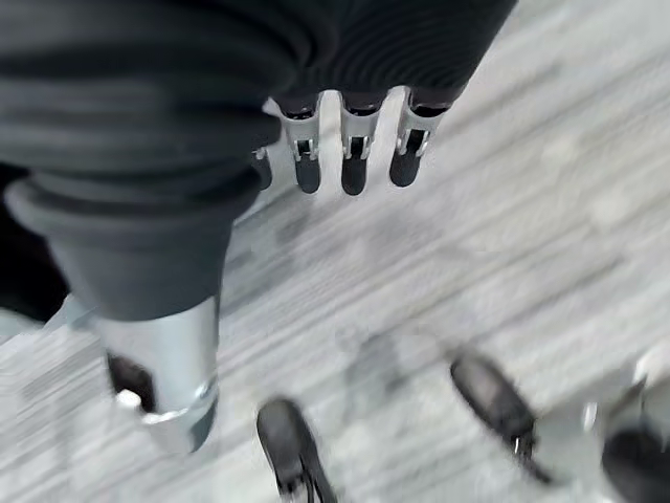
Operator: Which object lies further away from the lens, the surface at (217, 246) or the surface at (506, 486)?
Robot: surface at (506, 486)
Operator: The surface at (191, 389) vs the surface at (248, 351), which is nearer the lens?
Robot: surface at (191, 389)
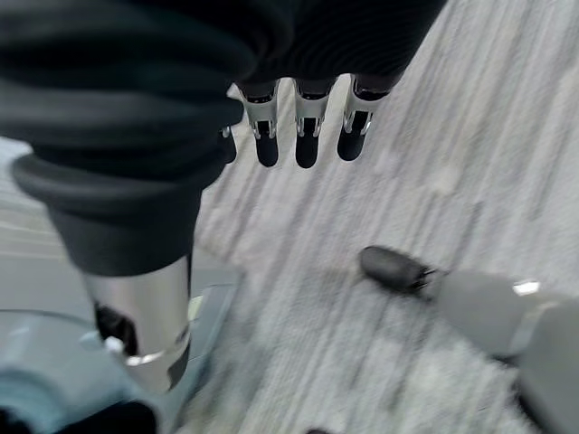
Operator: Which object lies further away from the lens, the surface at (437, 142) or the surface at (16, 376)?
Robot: surface at (437, 142)
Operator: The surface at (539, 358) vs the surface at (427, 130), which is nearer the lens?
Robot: surface at (539, 358)
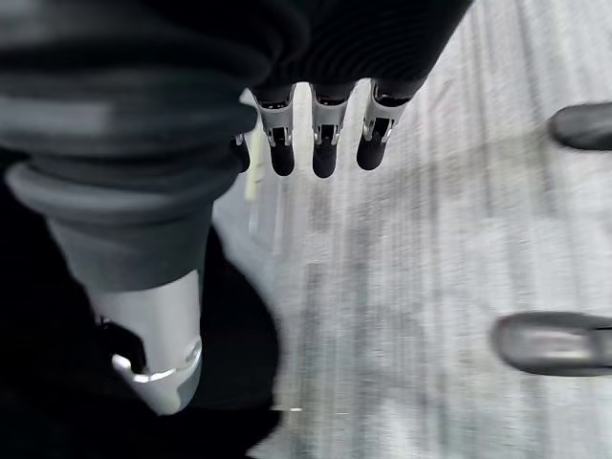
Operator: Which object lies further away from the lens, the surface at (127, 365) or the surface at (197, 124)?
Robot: surface at (127, 365)
